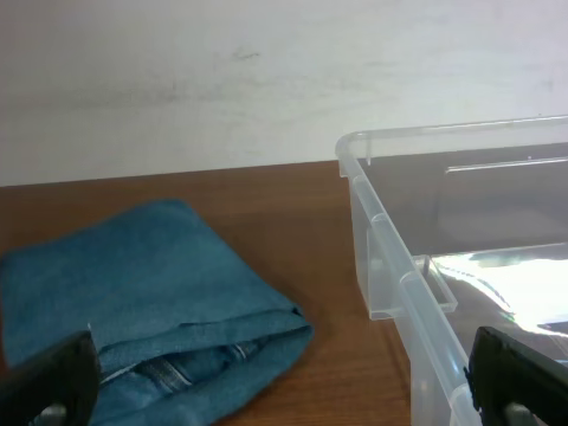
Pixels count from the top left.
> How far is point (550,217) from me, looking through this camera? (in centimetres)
It's roughly 37.2 centimetres from the lens.
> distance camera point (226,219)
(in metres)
0.492 metres or so.
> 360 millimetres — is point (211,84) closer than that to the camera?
No.
